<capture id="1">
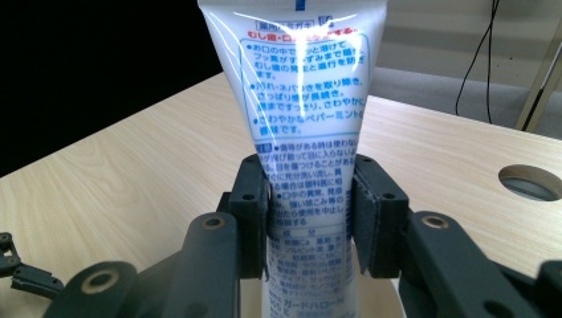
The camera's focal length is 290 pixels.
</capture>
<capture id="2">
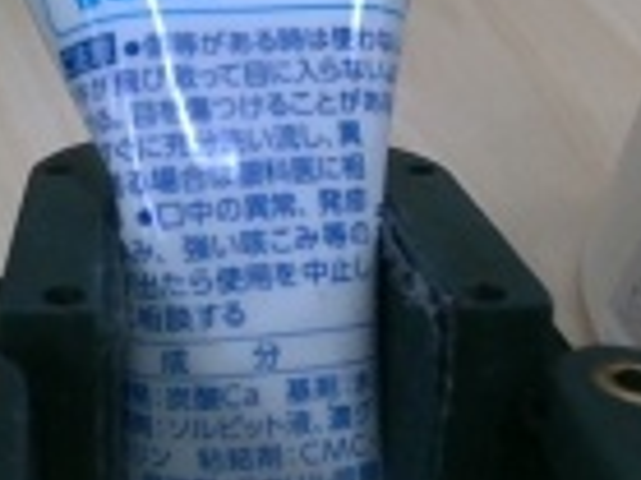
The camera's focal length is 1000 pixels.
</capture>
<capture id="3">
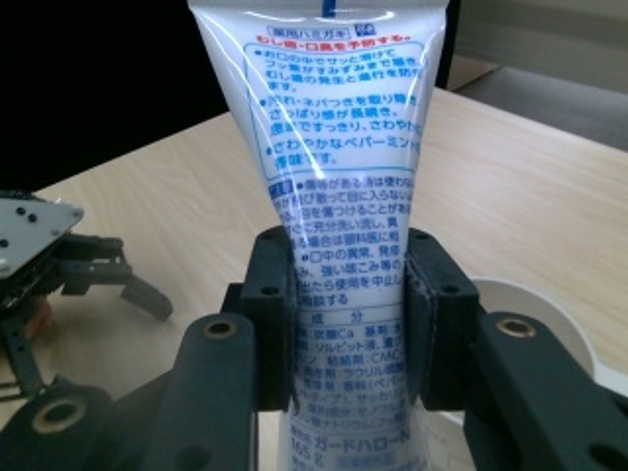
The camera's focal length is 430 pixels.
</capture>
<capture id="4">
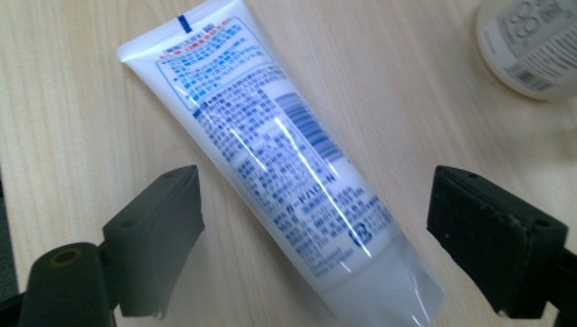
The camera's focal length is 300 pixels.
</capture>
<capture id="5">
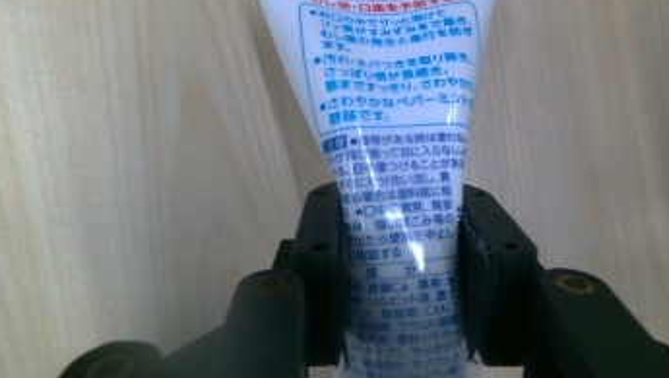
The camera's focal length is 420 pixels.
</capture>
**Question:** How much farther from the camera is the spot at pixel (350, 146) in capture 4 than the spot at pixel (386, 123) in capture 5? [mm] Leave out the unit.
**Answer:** 54

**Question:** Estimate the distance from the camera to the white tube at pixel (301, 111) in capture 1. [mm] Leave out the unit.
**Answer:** 85

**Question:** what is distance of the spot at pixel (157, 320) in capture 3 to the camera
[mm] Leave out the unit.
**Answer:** 334

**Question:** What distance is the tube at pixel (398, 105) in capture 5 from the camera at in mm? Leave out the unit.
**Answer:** 86

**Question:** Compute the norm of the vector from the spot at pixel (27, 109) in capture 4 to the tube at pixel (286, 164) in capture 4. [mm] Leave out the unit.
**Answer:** 123

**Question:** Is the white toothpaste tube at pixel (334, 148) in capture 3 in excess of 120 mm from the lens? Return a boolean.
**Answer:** false

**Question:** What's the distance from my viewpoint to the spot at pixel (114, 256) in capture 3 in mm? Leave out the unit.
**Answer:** 321

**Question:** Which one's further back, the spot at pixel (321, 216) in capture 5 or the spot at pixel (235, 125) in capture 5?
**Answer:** spot at pixel (235, 125) in capture 5

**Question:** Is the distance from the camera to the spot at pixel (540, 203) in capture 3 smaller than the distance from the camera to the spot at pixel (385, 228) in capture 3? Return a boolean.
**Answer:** false

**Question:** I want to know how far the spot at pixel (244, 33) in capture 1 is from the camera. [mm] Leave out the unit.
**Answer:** 84

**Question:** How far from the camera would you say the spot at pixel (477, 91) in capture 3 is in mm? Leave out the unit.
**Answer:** 1986

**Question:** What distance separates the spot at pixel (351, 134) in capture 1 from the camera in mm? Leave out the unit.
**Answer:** 86

